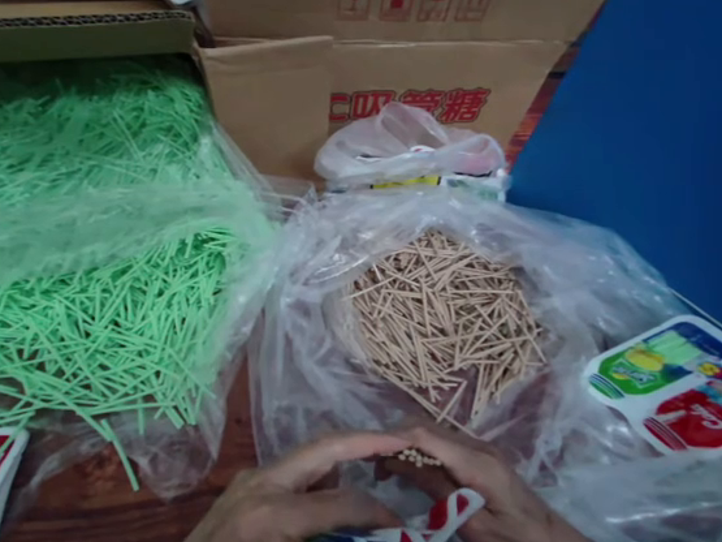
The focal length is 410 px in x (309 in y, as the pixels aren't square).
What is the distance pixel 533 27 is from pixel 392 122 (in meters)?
0.231

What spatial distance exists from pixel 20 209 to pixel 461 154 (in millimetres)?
513

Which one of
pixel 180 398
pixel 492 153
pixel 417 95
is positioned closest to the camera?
pixel 180 398

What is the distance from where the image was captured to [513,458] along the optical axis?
389 millimetres

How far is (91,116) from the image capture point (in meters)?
0.409

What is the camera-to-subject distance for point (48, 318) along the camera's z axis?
41.4 cm

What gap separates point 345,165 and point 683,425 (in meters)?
0.451

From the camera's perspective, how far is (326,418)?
390mm

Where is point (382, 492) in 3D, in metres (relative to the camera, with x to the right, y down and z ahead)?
(0.014, 0.218, 0.333)

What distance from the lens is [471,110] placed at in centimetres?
62.6

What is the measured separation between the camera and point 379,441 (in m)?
0.241

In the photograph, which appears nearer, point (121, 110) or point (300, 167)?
point (121, 110)

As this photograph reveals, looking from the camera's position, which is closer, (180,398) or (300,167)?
(180,398)

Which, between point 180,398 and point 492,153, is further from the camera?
point 492,153

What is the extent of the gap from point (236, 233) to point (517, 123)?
0.550m

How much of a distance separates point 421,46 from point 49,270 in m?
0.567

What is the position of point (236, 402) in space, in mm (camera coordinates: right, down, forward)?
(-123, 169, 410)

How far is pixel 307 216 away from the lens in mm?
433

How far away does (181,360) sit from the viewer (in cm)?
41.4

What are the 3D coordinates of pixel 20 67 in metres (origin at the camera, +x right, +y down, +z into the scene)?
(-0.369, -0.293, 0.387)

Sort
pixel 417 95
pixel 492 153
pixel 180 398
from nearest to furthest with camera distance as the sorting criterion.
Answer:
pixel 180 398 → pixel 492 153 → pixel 417 95

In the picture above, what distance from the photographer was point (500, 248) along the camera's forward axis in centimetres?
52.7

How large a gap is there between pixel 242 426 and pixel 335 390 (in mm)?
101
